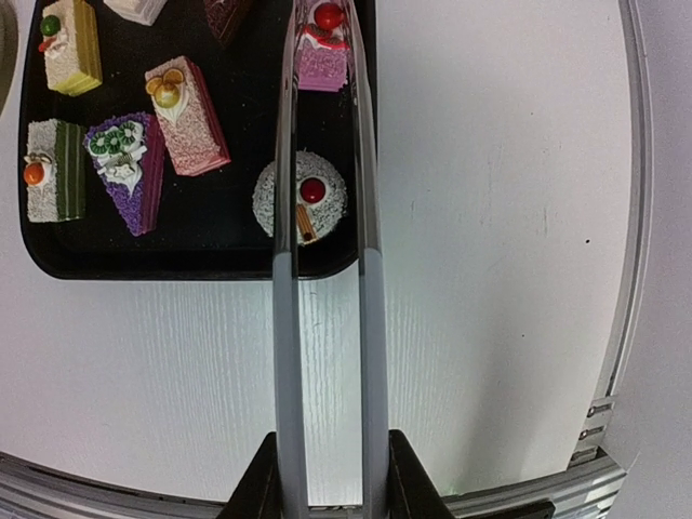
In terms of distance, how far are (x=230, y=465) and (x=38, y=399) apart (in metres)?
0.19

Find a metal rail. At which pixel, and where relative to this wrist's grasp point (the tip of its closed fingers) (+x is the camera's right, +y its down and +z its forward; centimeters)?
(622, 324), offset (27.4, 1.0, 19.0)

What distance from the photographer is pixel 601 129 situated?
227 millimetres

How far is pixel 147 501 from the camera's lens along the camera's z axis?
0.887 feet

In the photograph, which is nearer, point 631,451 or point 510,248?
point 510,248

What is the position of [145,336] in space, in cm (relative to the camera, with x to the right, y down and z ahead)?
(-13.7, 5.5, 23.6)

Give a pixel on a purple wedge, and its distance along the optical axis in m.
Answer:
(124, 169), 0.178 m

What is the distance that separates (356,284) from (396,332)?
44 mm

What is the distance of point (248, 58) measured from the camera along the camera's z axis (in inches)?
8.10

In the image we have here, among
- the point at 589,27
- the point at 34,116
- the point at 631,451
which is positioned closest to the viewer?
the point at 34,116

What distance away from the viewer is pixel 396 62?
212 millimetres

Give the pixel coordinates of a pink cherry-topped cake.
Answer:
[322, 49]

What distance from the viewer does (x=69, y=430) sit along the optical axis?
24.9 centimetres

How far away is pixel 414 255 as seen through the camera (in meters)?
0.24

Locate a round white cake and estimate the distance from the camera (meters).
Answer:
[314,195], 0.187 meters

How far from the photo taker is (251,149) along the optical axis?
0.712ft

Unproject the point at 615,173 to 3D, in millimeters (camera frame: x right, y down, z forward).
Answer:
(221, -69, 234)

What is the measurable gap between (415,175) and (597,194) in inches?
5.96

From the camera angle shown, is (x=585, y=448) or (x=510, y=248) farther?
(x=585, y=448)

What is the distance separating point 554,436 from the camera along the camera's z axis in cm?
27.8

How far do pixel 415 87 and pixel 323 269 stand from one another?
0.13 meters
